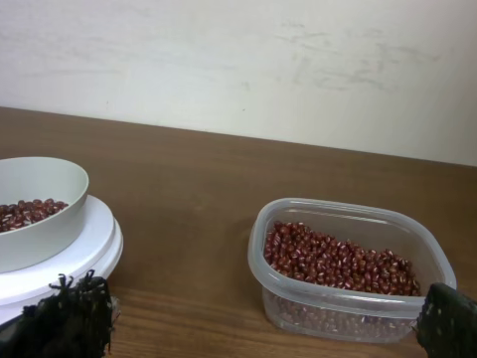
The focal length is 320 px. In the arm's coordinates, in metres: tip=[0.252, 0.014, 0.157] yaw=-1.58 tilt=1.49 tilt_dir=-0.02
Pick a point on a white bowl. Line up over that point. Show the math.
White bowl: at (9, 180)
Spot straight below the gripper: below the picture
Error right in the picture ≈ -0.244 m
Error up in the picture ≈ 0.199 m
Picture right, in the arm's axes = (cos(yaw), sin(yaw)) = (cos(-1.58), sin(-1.58)) = (-0.009, -1.000)
Picture up, in the arm's axes = (-sin(yaw), cos(yaw)) = (1.000, -0.009)
Move = error right * picture right + error up * picture up = -0.244 * (-0.009, -1.000) + 0.199 * (1.000, -0.009) = (0.201, 0.242) m
New position = tip + move = (0.252, 0.014) + (0.201, 0.242) = (0.453, 0.256) m
Length of the move = sqrt(0.201^2 + 0.242^2) = 0.315 m
Lined up to begin with (within 0.02 m)? 0.315 >= 0.02, so no
